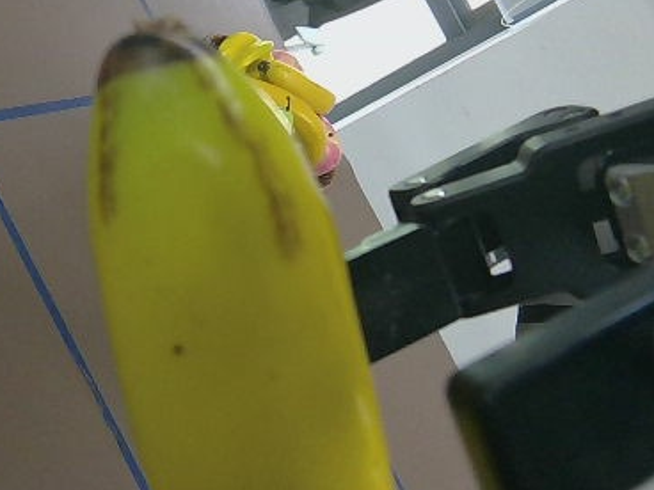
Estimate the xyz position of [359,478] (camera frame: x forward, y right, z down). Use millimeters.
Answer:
(112, 4, 31)

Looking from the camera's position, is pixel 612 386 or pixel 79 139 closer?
pixel 612 386

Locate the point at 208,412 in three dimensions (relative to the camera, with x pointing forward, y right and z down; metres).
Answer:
(0.105, -0.015, 0.021)

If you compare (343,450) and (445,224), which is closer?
(343,450)

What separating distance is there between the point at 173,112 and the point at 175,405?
1.49 inches

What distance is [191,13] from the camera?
1.082 meters

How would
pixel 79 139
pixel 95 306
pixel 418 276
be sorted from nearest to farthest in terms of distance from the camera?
pixel 418 276 < pixel 95 306 < pixel 79 139

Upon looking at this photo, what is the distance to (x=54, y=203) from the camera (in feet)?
2.244

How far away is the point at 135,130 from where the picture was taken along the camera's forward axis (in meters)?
0.106

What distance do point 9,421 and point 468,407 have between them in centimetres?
51.8

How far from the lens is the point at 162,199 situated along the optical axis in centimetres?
10.4

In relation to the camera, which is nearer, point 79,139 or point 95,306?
point 95,306

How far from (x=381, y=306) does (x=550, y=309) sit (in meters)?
0.054

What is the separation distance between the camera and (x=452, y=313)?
0.700 ft

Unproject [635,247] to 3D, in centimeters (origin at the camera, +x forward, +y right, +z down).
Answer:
(19.7, 6.9, 0.0)

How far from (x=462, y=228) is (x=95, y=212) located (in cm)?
12.1

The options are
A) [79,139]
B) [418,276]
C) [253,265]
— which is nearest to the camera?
[253,265]

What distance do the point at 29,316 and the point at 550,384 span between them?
56.3 cm

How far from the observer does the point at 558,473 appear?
104 mm

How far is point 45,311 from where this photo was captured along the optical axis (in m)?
0.624

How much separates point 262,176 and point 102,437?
0.568 metres

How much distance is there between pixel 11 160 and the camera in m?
0.656

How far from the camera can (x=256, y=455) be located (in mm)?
106
